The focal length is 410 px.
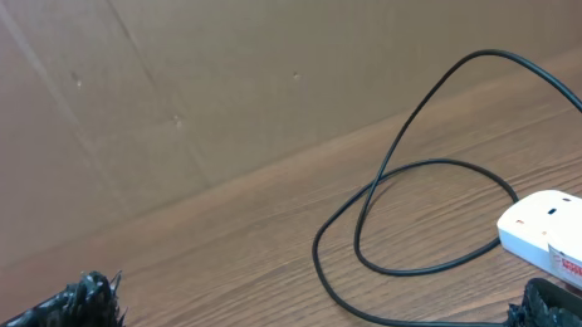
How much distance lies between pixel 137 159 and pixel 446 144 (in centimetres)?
46.1

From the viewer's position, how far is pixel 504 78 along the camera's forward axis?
1.939 feet

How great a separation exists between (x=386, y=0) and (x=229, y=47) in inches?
9.23

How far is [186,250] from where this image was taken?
535 millimetres

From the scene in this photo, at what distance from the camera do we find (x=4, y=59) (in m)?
0.59

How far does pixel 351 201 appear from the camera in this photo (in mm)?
471

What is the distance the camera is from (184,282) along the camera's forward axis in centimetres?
47.4

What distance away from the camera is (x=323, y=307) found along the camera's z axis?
35.3cm

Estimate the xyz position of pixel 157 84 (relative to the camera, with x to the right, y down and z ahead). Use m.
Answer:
(-0.193, -0.115, 0.608)

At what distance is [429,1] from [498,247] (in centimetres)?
38.8

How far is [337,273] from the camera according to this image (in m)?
0.38

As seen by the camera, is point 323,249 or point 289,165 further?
point 289,165

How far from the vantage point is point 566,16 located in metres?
0.58

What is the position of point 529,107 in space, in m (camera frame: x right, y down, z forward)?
(0.304, -0.071, 0.491)

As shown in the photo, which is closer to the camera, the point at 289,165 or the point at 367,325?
the point at 367,325

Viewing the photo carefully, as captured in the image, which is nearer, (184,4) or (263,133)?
(184,4)

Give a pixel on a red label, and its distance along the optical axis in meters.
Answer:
(576,269), 0.240 meters

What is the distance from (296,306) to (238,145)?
0.33m
